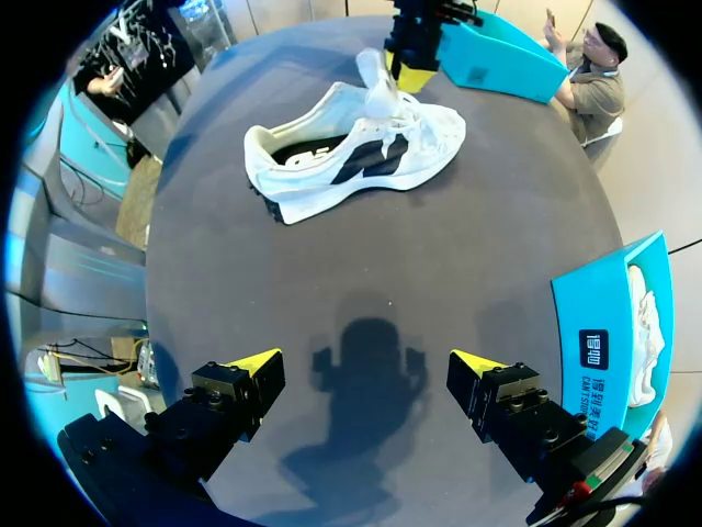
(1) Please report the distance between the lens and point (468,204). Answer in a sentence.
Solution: Point (468,204) lies at roughly 28.3 centimeters from the camera.
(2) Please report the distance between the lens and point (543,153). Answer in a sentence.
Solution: Point (543,153) lies at roughly 30.6 centimeters from the camera.
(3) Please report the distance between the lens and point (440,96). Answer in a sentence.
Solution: Point (440,96) lies at roughly 32.7 centimeters from the camera.
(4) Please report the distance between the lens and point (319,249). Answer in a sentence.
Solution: Point (319,249) lies at roughly 27.2 centimeters from the camera.
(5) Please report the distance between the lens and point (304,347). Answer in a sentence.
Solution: Point (304,347) lies at roughly 25.1 centimeters from the camera.
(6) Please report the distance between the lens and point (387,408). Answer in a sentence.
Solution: Point (387,408) lies at roughly 23.6 centimeters from the camera.
